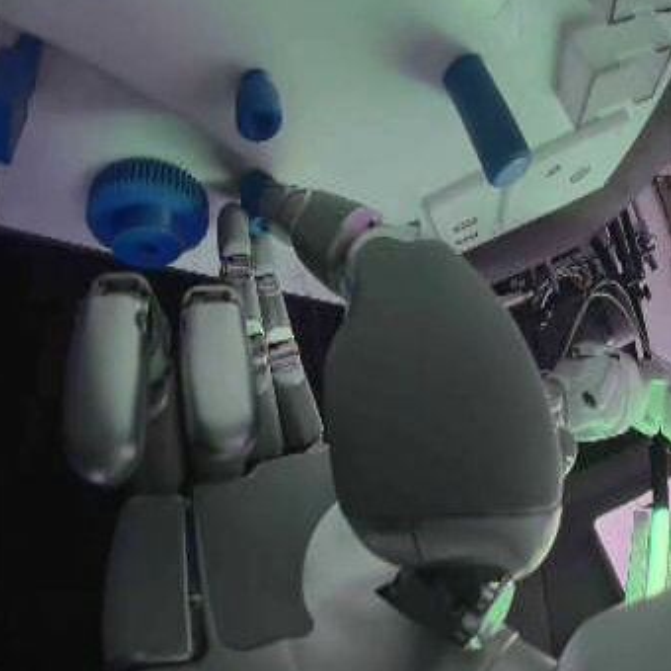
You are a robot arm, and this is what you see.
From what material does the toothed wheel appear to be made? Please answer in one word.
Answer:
Plastic
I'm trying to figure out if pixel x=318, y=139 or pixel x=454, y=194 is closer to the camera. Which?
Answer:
pixel x=318, y=139
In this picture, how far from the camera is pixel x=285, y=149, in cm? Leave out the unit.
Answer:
9.0
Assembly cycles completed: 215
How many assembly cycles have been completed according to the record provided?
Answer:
215 cycles
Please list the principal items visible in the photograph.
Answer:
Robotic hand, gear, cylindrical pegs, white table
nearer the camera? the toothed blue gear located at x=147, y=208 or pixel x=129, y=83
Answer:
pixel x=129, y=83
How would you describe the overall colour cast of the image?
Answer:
Greenish and purplish tint
